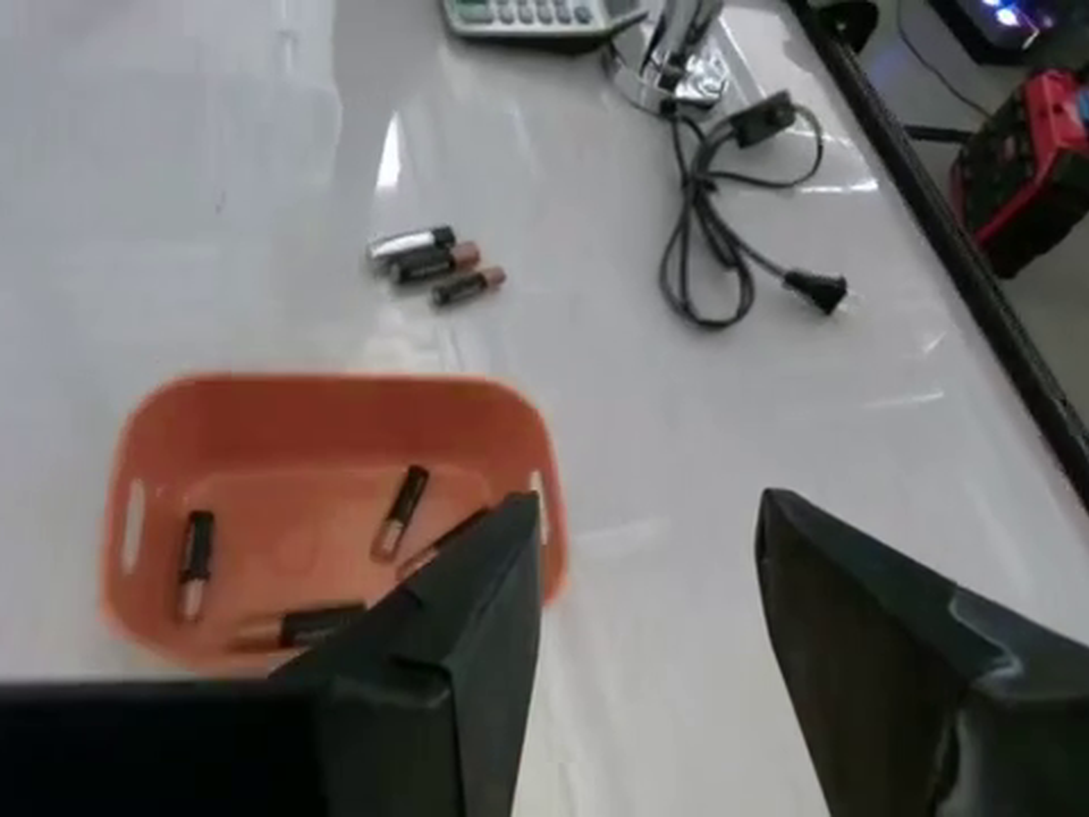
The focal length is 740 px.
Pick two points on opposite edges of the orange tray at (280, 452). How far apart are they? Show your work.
Real size ≈ 15.3 cm
Opposite edges: (105, 524), (563, 524)
Size in pixels = 563 - 105 = 458 px
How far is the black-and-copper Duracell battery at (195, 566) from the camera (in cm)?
27.8
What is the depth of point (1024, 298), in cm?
205.9
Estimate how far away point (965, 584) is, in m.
0.401
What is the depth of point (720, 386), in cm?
42.0
